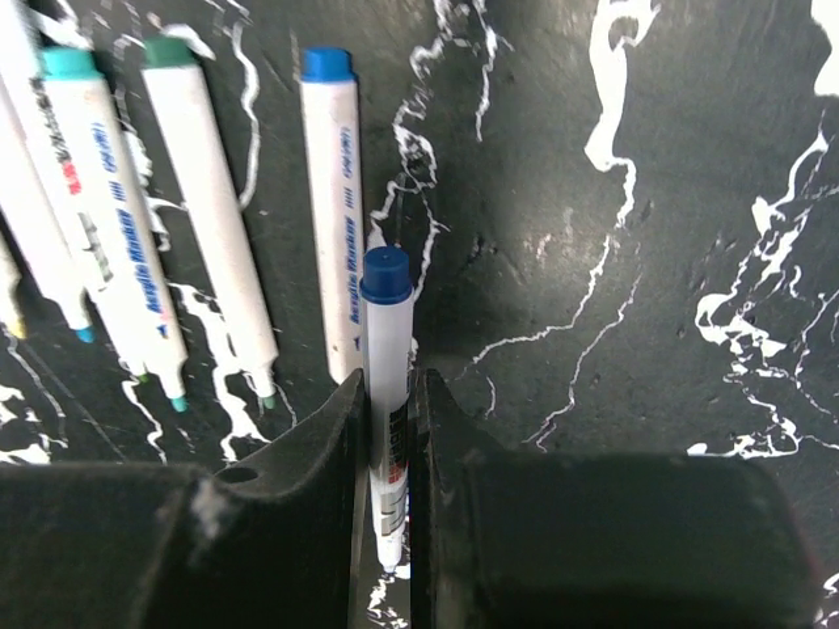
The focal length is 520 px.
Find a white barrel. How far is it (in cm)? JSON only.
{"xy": [328, 84], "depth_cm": 12.0}
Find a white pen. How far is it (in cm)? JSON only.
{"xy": [76, 88], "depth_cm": 12.7}
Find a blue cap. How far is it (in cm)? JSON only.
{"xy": [386, 282], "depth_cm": 10.0}
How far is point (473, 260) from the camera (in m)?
0.148
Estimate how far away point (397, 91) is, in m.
0.128
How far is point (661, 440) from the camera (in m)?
0.174
